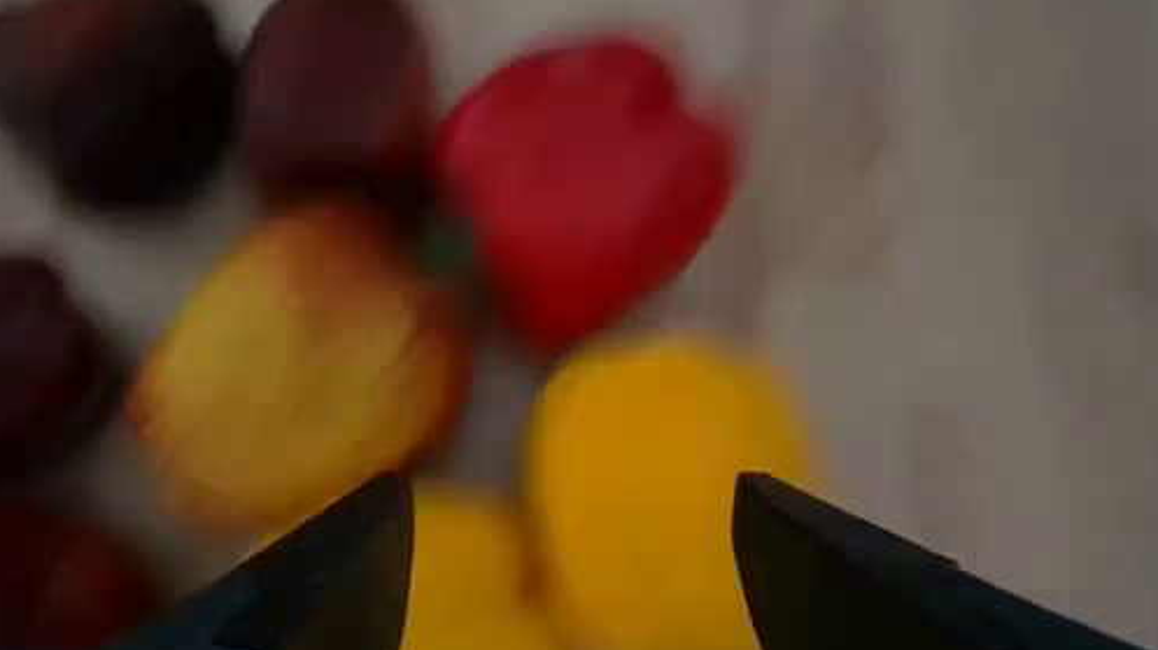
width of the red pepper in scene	6.4 cm
